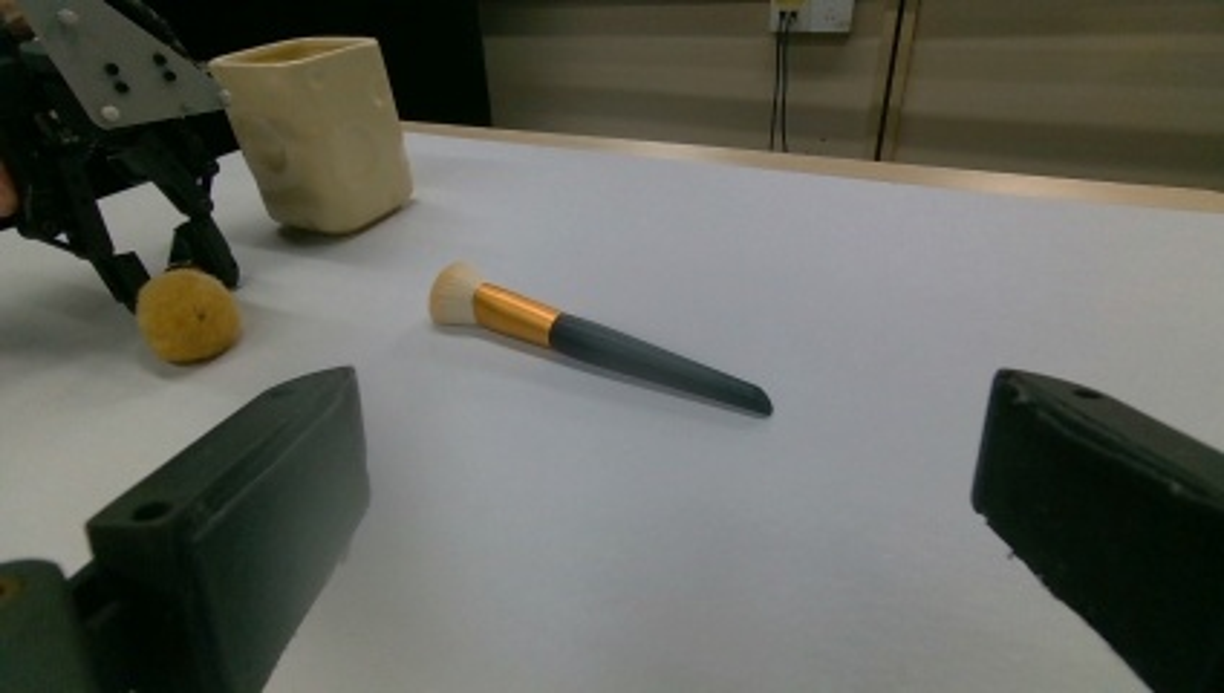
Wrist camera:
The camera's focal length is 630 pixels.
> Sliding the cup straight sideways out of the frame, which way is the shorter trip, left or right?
left
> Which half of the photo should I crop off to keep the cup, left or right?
right
